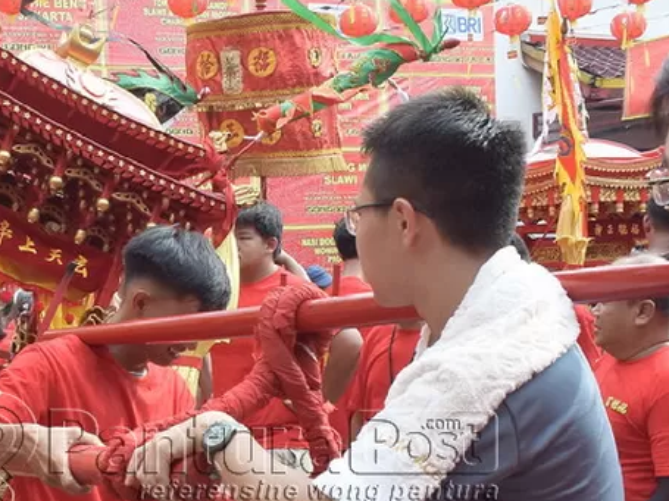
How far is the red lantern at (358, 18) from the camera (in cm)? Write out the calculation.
Edges: (338, 21), (377, 21)
Physical span: about 29.7 cm
Span in the image = 377 - 338 = 39 px
Focal length: about 1080 px
Depth = focal length * physical span / span in the image = 1080 * 29.7 / 39 = 822.5 cm
